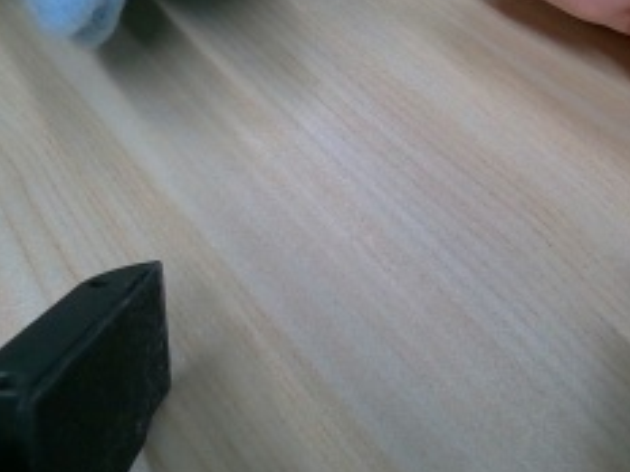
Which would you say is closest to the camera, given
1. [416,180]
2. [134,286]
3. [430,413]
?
[134,286]

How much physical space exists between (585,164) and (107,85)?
108 millimetres

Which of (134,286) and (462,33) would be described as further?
(462,33)

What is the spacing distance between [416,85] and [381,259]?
0.04 meters

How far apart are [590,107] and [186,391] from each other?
103mm

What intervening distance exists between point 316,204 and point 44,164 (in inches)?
2.36

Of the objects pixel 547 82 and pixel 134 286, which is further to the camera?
pixel 547 82

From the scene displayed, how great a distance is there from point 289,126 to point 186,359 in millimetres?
55

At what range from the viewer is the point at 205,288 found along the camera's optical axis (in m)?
0.11

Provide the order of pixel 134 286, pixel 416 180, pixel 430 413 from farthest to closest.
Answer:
1. pixel 416 180
2. pixel 430 413
3. pixel 134 286

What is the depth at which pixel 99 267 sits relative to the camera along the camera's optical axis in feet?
0.39

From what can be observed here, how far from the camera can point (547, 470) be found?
0.09 m

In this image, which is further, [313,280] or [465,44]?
[465,44]

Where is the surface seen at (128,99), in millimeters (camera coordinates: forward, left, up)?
(138, 42, 31)

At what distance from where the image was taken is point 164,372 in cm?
9.5

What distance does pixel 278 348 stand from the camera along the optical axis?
10.6cm

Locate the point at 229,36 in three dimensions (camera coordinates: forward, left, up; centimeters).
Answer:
(14.5, 2.0, 4.8)

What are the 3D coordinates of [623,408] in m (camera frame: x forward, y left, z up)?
(0.096, -0.052, -0.029)

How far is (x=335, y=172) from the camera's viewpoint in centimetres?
12.4

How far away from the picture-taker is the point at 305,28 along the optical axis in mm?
145

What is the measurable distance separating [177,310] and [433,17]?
9.3 centimetres

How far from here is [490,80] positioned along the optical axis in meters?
0.13

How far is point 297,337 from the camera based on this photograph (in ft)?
0.35
